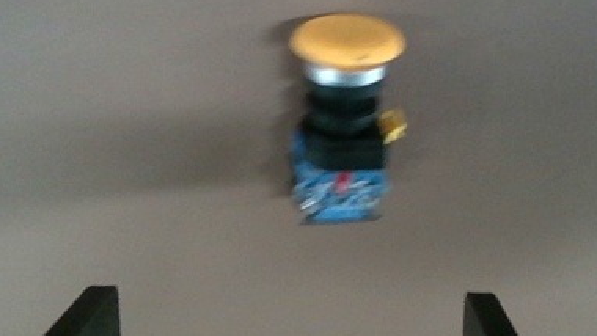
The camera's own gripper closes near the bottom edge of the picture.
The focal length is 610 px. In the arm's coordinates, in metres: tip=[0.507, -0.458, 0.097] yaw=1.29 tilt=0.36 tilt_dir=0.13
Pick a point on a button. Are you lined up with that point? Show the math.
Button: pixel (338, 126)
Spot straight below the gripper: (268, 148)
Gap right in the image ≈ 0.025 m
Gap up in the image ≈ 0.021 m
Image right, in the arm's axes = (cos(yaw), sin(yaw)) = (cos(1.29), sin(1.29)) = (0.277, 0.961)
Image up, in the arm's axes = (-sin(yaw), cos(yaw)) = (-0.961, 0.277)
Move = gap right * image right + gap up * image up = 0.025 * (0.277, 0.961) + 0.021 * (-0.961, 0.277) = (-0.013, 0.030) m
Target = tip + move = (0.507, -0.458) + (-0.013, 0.030) = (0.494, -0.428) m
Distance to move = sqrt((-0.013)^2 + 0.030^2) = 0.033 m
Lined up (within 0.02 m)? 0.033 >= 0.02, so no
